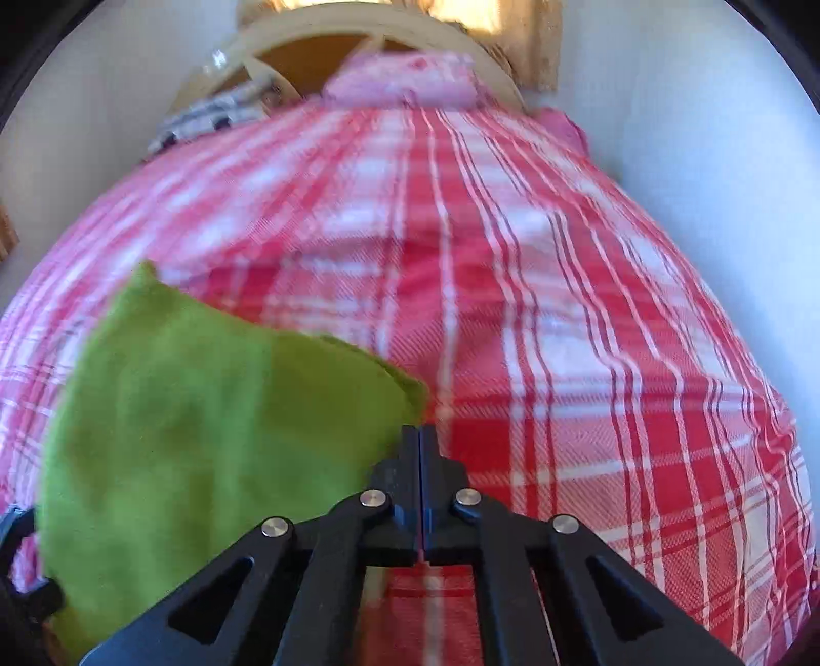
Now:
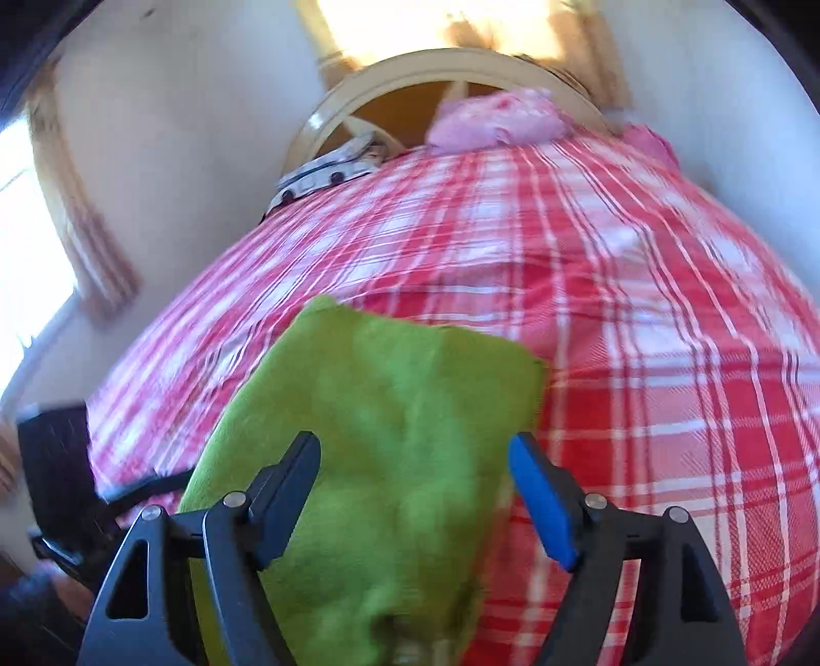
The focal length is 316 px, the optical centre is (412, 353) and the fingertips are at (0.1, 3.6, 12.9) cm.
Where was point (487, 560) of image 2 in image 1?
[366, 637]
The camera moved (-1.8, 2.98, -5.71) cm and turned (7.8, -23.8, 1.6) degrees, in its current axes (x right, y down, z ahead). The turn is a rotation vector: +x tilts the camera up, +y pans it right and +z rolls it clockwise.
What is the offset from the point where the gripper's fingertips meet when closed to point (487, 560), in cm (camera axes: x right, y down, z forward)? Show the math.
Match in image 1: (366, 637)
Lens distortion: too large to triangulate
Estimated depth ≈ 13.3 cm
Right of the camera ≈ 3.8 cm
Down from the camera ≈ 10.6 cm
Offset = (right, down, depth) - fingertips = (3.8, 10.6, 13.3) - (0.1, 3.6, 12.9) = (3.7, 7.0, 0.4) cm
Between the fingers? no
